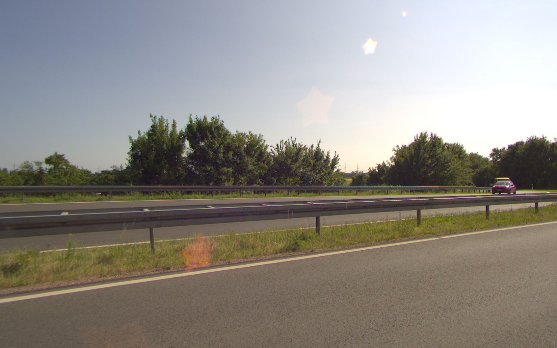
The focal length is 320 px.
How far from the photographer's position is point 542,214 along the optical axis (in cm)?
1247

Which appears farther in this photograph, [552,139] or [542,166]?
[552,139]

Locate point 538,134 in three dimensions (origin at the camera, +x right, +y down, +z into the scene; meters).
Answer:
(52.96, -7.72, 67.06)

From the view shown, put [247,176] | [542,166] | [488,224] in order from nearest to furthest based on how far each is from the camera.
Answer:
1. [488,224]
2. [247,176]
3. [542,166]

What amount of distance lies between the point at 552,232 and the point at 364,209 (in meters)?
4.87

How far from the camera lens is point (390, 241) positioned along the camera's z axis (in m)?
7.04

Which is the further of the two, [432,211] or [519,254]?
[432,211]

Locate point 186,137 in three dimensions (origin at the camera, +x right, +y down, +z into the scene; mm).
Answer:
(-6929, -2648, 24085)

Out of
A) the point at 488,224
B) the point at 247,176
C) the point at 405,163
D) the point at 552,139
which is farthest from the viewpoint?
the point at 552,139

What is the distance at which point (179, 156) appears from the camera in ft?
84.1

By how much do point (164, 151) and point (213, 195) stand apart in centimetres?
566

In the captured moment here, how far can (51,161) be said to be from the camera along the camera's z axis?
20.2 meters

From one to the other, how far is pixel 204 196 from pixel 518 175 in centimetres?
7919

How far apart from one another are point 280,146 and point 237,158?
6.59 metres

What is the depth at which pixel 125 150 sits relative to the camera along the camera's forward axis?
23.0 meters

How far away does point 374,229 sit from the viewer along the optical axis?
8660mm

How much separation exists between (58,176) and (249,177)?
13.5 m

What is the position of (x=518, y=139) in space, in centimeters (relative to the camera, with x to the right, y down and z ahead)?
(5288, -740, 7238)

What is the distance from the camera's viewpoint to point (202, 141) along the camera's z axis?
23.9 m

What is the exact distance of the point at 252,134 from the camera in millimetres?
27598

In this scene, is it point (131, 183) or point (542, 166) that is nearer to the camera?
point (131, 183)

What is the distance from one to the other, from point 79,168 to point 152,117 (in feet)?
19.4

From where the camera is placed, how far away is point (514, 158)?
227ft
